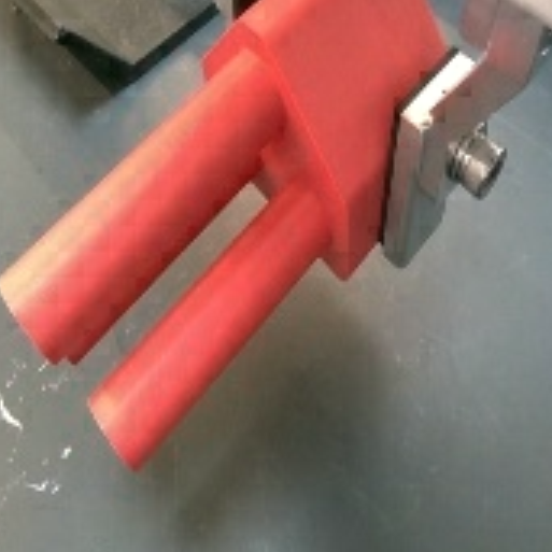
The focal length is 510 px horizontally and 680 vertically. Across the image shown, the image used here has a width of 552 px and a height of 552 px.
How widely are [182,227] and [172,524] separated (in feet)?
0.264

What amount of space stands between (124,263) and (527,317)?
14.4 cm

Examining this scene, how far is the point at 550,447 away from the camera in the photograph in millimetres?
160

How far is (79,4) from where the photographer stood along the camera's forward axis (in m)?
0.265

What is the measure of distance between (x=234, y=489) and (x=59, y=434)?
0.061m

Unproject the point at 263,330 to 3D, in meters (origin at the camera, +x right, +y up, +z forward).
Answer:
(-0.004, -0.015, 0.185)

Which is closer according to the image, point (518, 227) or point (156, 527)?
point (156, 527)

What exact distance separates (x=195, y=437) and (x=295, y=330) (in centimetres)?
4.4

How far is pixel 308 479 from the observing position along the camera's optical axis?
16.1 cm

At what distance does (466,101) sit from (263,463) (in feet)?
0.343

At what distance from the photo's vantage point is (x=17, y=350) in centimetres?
18.8

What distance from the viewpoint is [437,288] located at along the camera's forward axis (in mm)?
187

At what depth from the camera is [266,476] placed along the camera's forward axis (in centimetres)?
16.3

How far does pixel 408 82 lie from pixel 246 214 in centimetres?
10.0

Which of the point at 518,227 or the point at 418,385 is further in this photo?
the point at 518,227

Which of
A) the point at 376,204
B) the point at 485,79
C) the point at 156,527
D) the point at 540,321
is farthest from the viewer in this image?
the point at 540,321

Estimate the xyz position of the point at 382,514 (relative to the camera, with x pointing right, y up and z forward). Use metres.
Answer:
(0.033, -0.055, 0.155)

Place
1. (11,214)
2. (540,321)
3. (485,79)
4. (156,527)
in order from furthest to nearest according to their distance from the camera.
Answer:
1. (11,214)
2. (540,321)
3. (156,527)
4. (485,79)

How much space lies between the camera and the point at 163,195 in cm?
10.9

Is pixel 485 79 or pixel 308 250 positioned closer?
pixel 485 79

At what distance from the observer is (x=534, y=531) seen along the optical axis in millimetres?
150

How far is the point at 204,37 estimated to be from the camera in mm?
258

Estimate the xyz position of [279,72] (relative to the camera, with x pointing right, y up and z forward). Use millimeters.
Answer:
(1, 33, 107)
